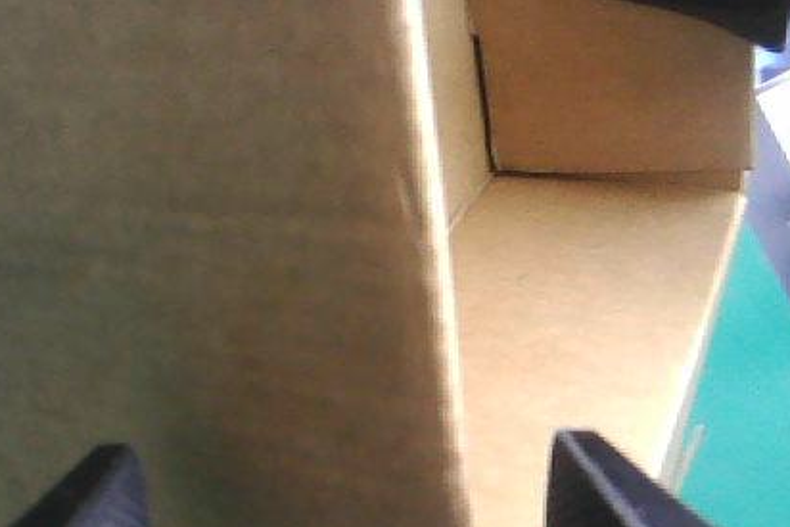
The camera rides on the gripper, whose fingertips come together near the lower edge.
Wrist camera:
Q: Report fingertip-to-box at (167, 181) range. (in centimeters) Round it. Format: JSON
A: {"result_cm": 5}
